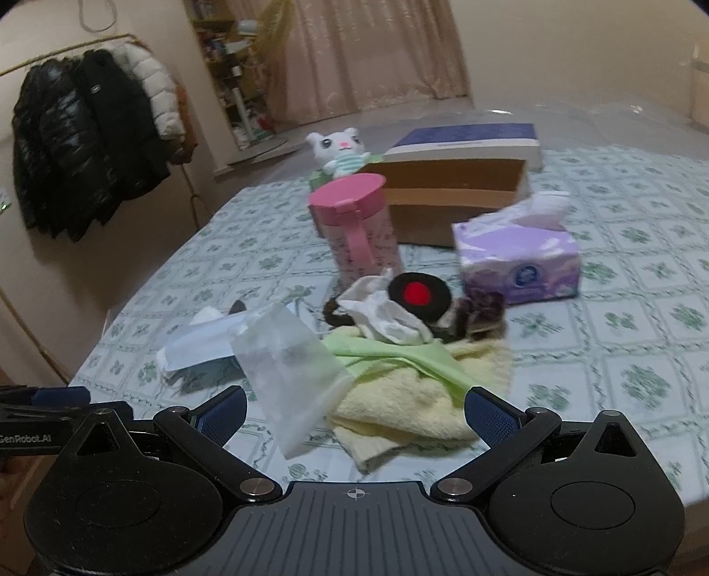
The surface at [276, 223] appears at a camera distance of 72cm.
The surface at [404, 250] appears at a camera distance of 49cm.
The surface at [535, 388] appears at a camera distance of 25cm.
